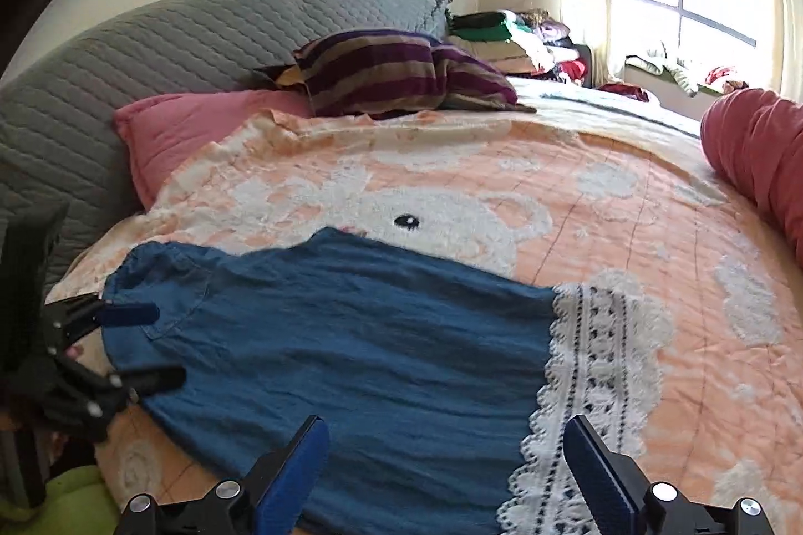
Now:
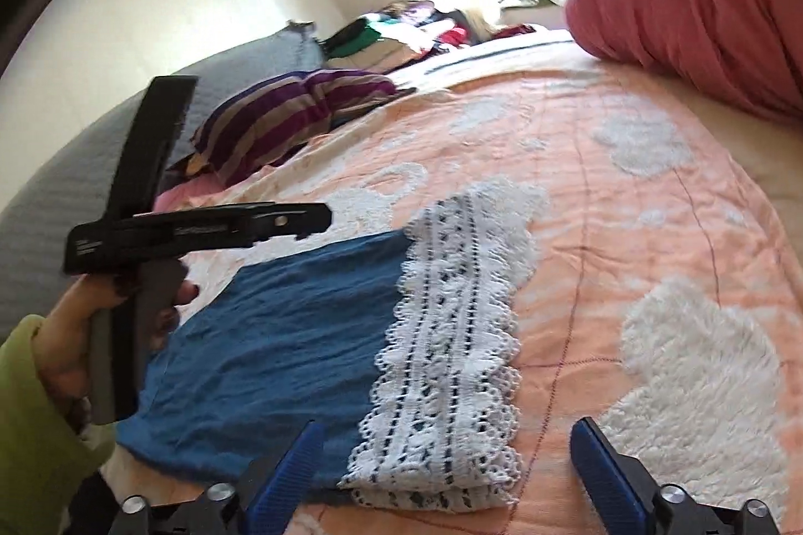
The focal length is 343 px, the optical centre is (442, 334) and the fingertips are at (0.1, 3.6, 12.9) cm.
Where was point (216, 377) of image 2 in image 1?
[280, 359]
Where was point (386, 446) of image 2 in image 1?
out of view
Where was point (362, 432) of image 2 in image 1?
[501, 521]
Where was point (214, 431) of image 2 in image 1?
[278, 439]
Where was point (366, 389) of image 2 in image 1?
[501, 473]
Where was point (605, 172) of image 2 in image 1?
[718, 321]
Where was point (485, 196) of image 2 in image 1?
[637, 309]
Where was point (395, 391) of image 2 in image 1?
[538, 485]
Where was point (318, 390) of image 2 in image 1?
[444, 455]
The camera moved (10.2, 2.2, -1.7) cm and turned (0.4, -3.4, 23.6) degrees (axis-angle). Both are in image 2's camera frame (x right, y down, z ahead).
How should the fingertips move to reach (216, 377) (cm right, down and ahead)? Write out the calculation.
In image 1: (280, 359)
Lens distortion: too large to triangulate
Estimated depth ~ 22.9 cm
Right of the camera ~ -18.1 cm
Down from the camera ~ 3.4 cm
From the fingertips = (right, down, depth) - fingertips = (-18.1, 3.4, 22.9) - (0.1, 3.6, 12.9) = (-18.2, -0.2, 10.0) cm
Would the fingertips close on that exact spot? no
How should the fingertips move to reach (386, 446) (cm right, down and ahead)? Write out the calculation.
In image 1: out of view, so can't triangulate
Estimated depth ~ 13.6 cm
Right of the camera ~ -2.3 cm
Down from the camera ~ 4.6 cm
From the fingertips = (right, down, depth) - fingertips = (-2.3, 4.6, 13.6) - (0.1, 3.6, 12.9) = (-2.4, 1.0, 0.7) cm
Would the fingertips close on that exact spot? maybe
